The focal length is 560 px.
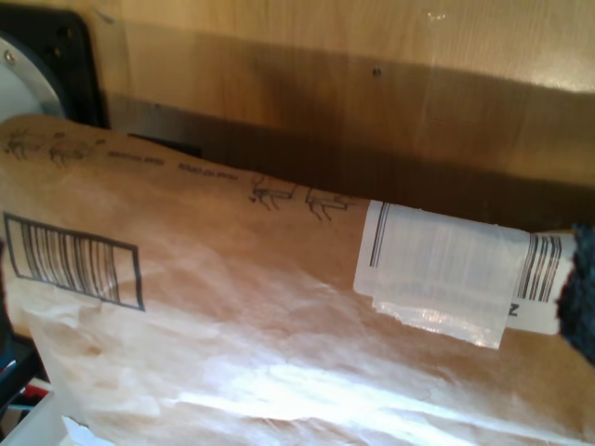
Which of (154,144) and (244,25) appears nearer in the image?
(154,144)

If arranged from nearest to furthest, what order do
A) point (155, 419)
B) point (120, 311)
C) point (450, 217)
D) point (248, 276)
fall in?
point (450, 217), point (248, 276), point (120, 311), point (155, 419)

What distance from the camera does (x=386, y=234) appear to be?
21.5cm

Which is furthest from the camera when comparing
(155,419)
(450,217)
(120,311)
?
(155,419)

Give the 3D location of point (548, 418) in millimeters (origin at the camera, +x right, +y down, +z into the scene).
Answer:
(98, 74, 221)

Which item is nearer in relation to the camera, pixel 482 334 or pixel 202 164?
pixel 482 334

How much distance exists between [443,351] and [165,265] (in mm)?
122

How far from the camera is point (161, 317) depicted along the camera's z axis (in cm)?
26.9

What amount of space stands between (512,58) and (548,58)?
1.4 centimetres

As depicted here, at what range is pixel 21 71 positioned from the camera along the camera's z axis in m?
0.337

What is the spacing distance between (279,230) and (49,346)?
0.674 feet

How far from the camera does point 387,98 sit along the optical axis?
0.279m

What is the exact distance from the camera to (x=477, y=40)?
0.251m

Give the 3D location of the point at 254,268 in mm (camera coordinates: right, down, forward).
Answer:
(-17, 17, 233)

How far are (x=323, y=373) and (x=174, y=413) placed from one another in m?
0.143

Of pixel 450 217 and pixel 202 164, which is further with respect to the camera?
pixel 202 164

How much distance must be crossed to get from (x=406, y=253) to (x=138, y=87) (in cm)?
20.0

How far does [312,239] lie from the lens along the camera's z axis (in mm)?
222

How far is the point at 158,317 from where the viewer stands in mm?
270

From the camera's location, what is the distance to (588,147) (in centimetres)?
25.6

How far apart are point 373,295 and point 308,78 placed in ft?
0.413

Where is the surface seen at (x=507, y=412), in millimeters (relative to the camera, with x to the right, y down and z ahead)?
(84, 74, 228)

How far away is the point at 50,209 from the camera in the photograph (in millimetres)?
259
